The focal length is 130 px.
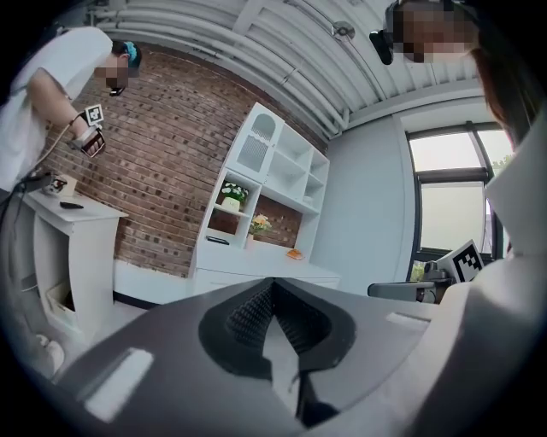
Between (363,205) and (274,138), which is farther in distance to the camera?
(363,205)

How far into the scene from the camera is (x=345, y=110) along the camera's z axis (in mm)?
1447

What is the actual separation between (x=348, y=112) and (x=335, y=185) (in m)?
1.198

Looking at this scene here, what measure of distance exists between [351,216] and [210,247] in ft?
4.510

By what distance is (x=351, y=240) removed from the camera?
1.217m

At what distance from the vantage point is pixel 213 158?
1005 millimetres

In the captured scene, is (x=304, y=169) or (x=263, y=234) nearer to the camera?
(x=304, y=169)

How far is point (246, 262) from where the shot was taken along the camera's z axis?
0.634m

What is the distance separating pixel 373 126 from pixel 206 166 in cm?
211.3

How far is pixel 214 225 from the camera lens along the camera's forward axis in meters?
1.024

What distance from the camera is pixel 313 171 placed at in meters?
1.513

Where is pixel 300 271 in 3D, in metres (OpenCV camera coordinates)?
(0.172, 0.344, 0.763)

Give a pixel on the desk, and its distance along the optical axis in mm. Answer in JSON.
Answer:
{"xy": [255, 271], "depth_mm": 538}

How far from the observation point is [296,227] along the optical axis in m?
1.542

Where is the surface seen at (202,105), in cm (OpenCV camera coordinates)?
(-65.6, -104.0, 88.5)

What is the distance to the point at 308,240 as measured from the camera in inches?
51.30

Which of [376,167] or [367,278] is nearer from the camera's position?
[367,278]

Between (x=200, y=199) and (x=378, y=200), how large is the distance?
1.669m
